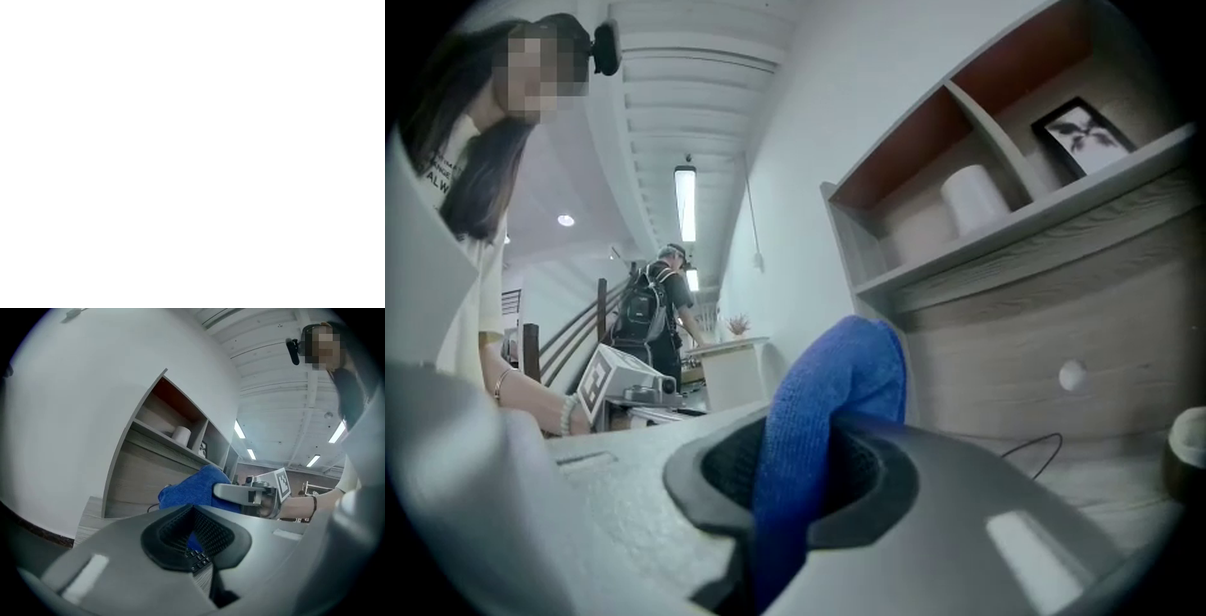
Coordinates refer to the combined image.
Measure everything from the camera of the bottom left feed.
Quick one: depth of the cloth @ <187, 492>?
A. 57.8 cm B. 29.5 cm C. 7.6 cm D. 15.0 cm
D. 15.0 cm
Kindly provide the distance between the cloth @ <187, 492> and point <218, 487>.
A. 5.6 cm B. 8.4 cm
A. 5.6 cm
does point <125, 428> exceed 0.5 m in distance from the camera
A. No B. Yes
A. No
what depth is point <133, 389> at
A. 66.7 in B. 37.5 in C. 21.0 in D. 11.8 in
D. 11.8 in
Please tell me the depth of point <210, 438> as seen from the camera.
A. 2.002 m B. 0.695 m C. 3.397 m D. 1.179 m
B. 0.695 m
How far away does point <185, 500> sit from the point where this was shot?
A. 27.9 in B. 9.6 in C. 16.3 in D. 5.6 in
D. 5.6 in
